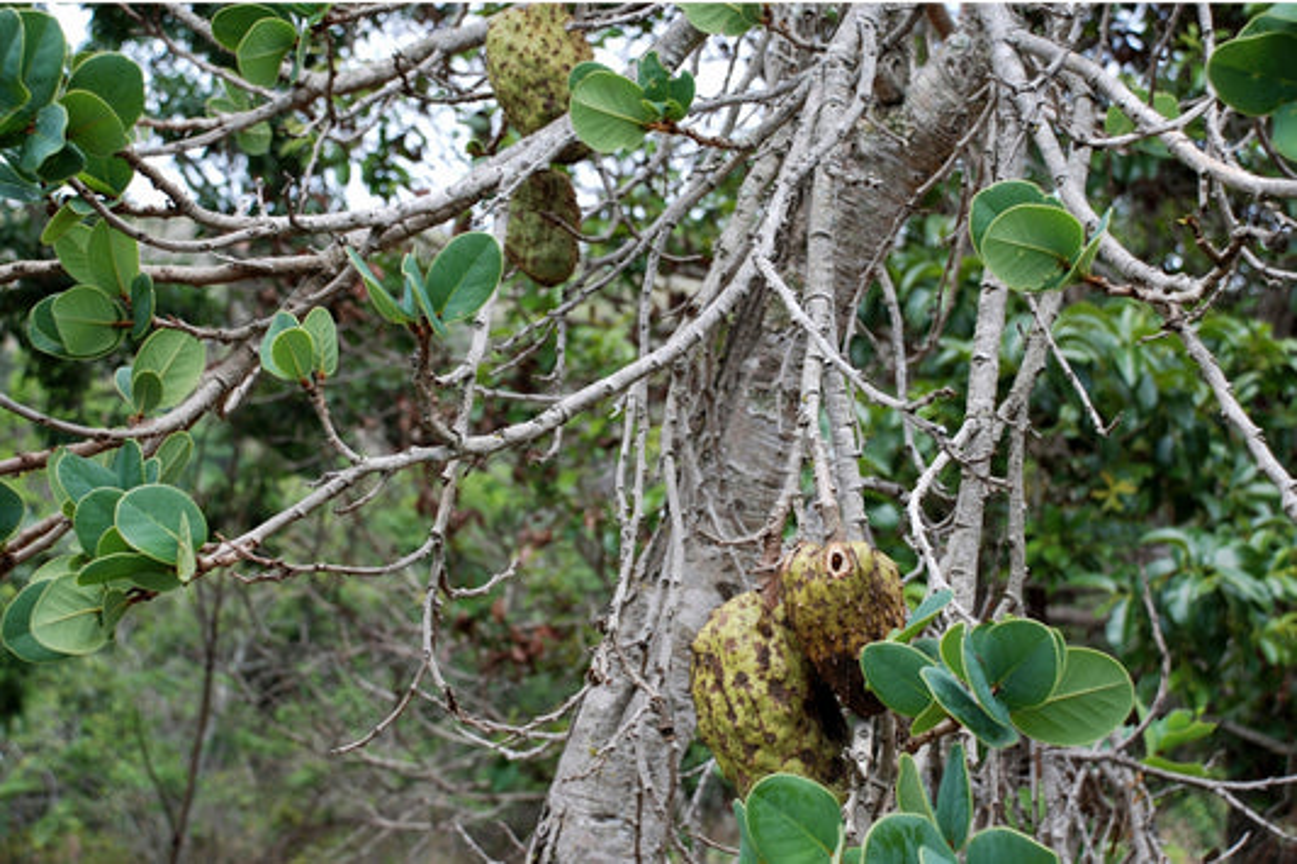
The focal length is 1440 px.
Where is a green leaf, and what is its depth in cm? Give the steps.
Pixel: (1081, 702)
Edge pixels: (1028, 736), (1125, 670)
Apparent span = √((1125 - 1028)² + (736 - 670)²) = 117 px
Real span ≈ 6.0 cm
Depth = focal length × real span / apparent span = 1440 × 6.0 / 117 = 73.8 cm
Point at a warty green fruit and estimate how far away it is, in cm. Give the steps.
Pixel: (765, 699)
Edge pixels: (716, 609), (840, 797)
Apparent span = √((840 - 716)² + (797 - 609)²) = 225 px
Real span ≈ 13.5 cm
Depth = focal length × real span / apparent span = 1440 × 13.5 / 225 = 86.4 cm
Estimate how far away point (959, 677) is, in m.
0.730
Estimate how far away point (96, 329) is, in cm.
99.0
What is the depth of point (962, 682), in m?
0.733
